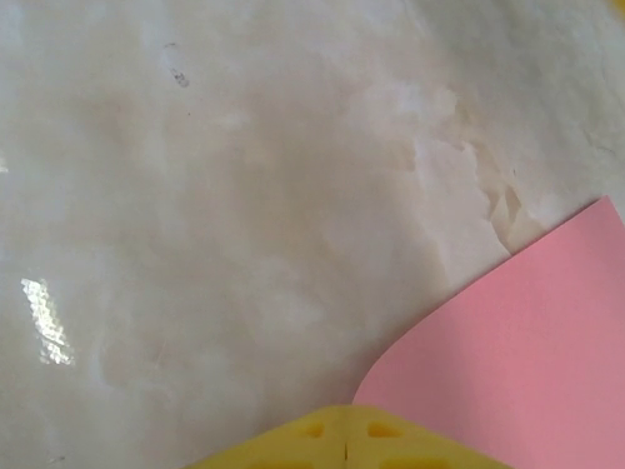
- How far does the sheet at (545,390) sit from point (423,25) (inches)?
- 5.5 in
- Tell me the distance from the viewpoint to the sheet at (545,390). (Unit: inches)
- 6.2 in
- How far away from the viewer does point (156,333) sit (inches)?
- 4.4 in
